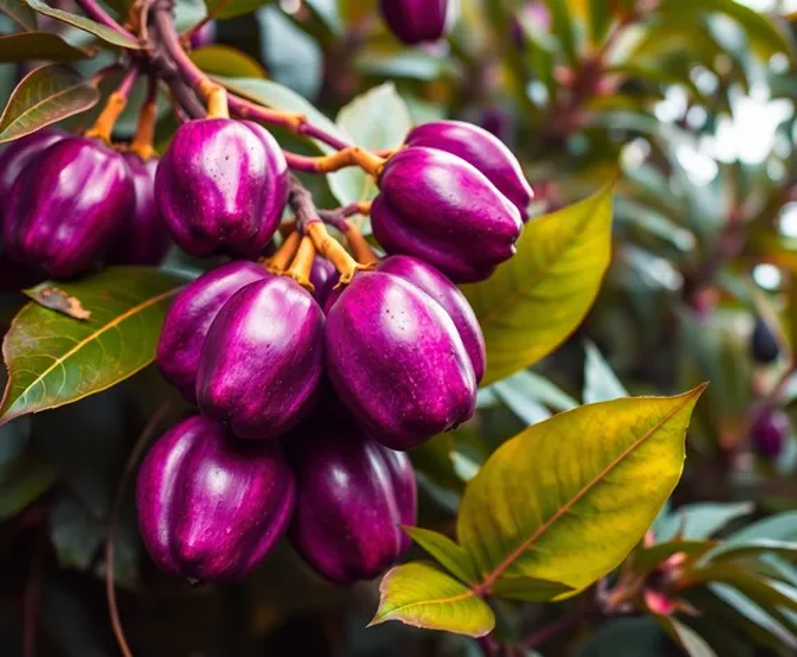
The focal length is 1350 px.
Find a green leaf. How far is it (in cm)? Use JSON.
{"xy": [576, 492], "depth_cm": 35.6}
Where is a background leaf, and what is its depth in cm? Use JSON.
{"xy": [544, 286], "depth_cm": 40.7}
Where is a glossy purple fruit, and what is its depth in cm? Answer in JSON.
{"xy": [398, 361], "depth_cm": 31.1}
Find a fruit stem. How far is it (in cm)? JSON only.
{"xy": [146, 124], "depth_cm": 38.6}
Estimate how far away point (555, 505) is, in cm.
36.0
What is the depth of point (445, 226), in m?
0.335
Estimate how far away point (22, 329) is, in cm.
34.2
